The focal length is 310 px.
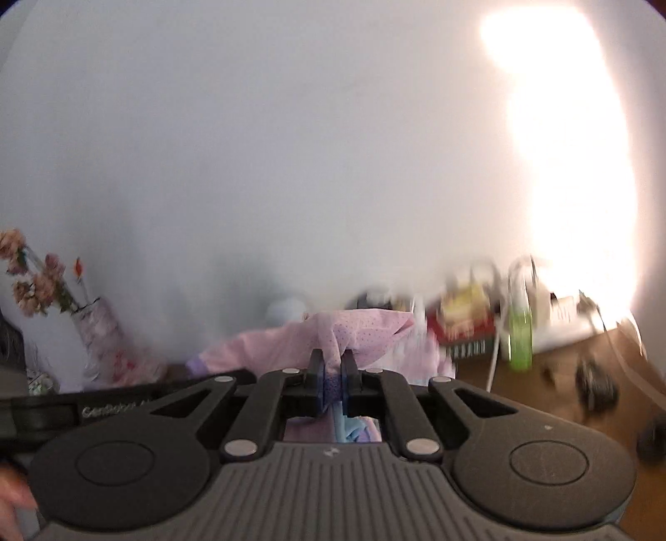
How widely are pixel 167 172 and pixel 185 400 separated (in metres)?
0.606

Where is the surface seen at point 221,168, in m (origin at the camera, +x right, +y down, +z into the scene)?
(-0.206, -0.208, 0.512)

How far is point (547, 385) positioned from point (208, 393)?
1.264 feet

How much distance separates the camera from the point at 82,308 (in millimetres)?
702

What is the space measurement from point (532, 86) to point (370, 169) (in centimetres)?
30.3

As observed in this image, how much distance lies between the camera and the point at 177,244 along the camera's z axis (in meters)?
0.599

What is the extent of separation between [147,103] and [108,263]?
17.21 inches

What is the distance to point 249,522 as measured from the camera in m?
0.037

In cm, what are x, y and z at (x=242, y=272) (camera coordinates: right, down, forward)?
(-18.0, -2.0, 59.0)

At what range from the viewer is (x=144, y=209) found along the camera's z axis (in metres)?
0.585

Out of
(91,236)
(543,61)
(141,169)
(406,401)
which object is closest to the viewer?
(406,401)

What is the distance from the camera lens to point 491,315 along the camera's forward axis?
428 mm

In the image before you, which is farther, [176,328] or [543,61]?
[176,328]

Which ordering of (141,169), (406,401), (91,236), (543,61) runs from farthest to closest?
1. (91,236)
2. (141,169)
3. (543,61)
4. (406,401)

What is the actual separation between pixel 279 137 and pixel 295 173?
0.069 metres

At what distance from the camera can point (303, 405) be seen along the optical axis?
8.9cm

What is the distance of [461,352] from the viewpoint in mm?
408

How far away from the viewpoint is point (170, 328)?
2.316 feet

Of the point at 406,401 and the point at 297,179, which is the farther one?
the point at 297,179

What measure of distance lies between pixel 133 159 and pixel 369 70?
1.713ft

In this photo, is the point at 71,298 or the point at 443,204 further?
the point at 71,298

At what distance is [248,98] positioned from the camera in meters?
0.448

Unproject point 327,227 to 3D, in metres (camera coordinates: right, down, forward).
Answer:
(-0.013, -0.092, 0.513)
